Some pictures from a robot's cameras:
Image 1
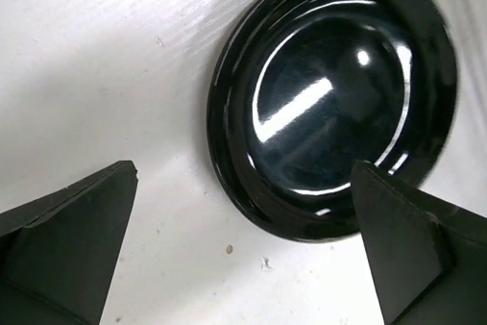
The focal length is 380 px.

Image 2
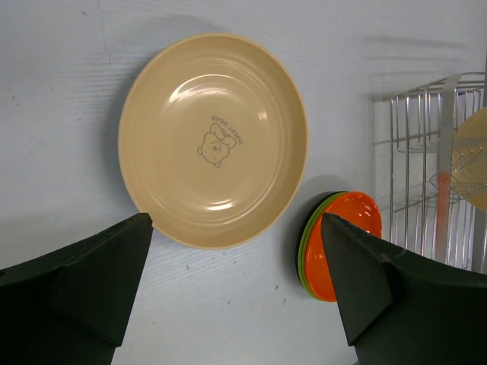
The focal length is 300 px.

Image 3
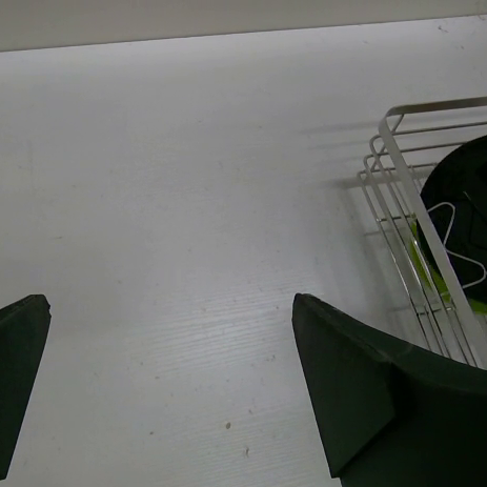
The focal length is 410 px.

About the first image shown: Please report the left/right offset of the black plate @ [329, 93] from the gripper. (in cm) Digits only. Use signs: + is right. 4.6
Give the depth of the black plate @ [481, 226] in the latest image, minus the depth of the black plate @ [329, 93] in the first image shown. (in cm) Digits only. 16.6
